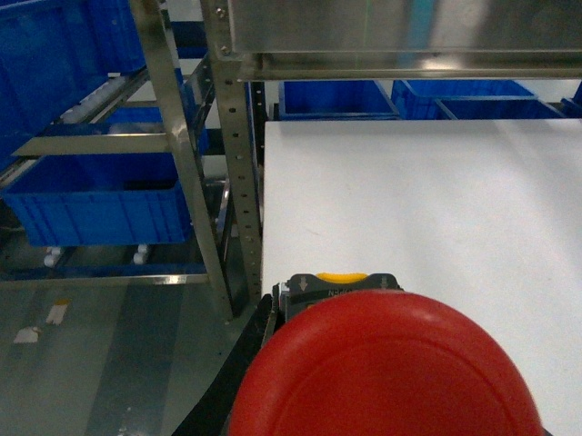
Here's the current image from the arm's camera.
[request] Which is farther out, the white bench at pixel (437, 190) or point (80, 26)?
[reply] Looks like point (80, 26).
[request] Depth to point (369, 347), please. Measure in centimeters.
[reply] Roughly 7 cm from the viewpoint.
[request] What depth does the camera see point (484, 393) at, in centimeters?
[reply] It's 6 cm away.
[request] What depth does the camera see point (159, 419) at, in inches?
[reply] 37 in.
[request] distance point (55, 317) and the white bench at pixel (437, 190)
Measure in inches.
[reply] Roughly 49 in.
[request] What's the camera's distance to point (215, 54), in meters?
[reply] Point (215, 54) sits about 0.53 m away.
